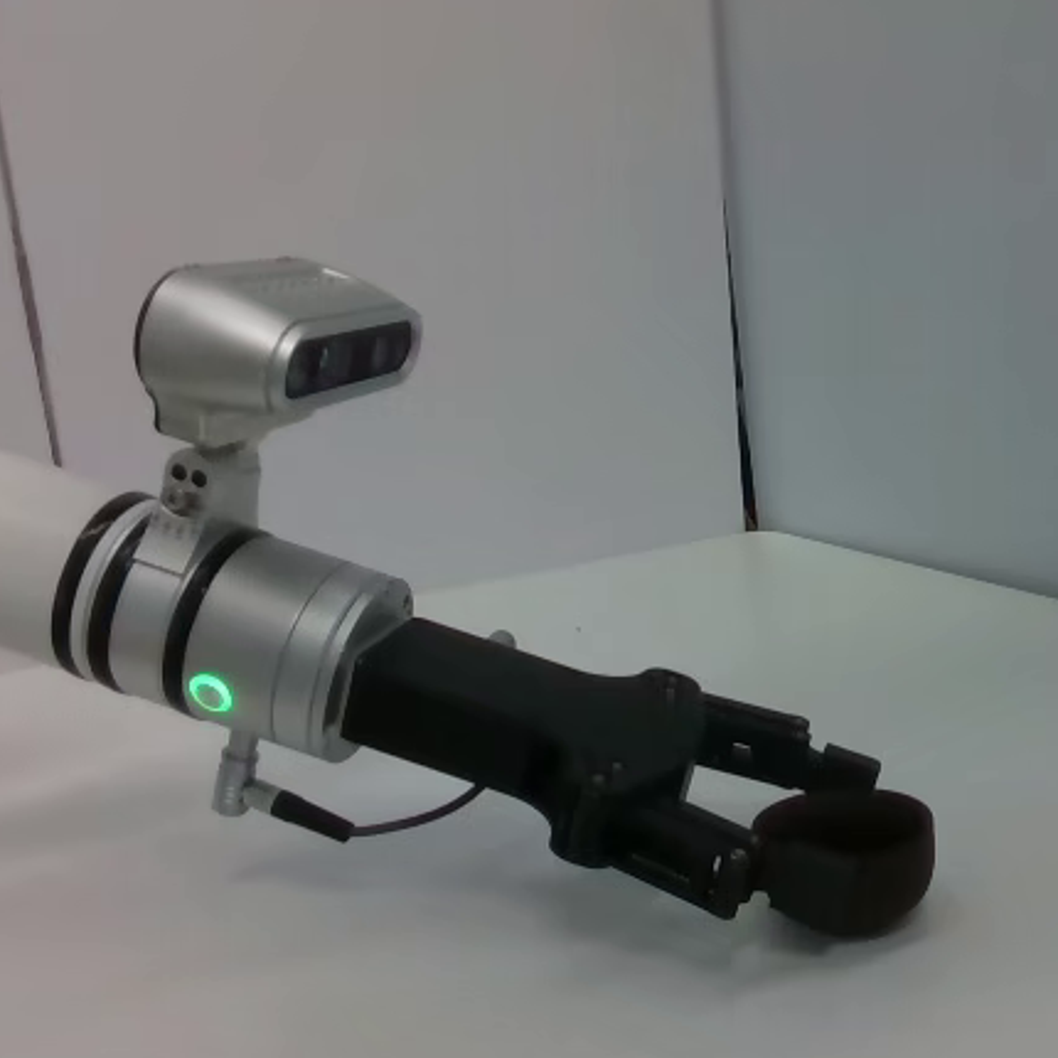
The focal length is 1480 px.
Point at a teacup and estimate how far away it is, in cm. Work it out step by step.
Position in the image: (850, 864)
Endpoints: (756, 864), (933, 864)
Apparent size = 933 − 756 = 177 px
Physical size ≈ 5.0 cm
Depth = focal length × physical size ÷ apparent size = 1480 × 5.0 ÷ 177 = 41.8 cm
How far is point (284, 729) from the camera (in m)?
0.417
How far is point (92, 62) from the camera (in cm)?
73.2
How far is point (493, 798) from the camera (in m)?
0.536
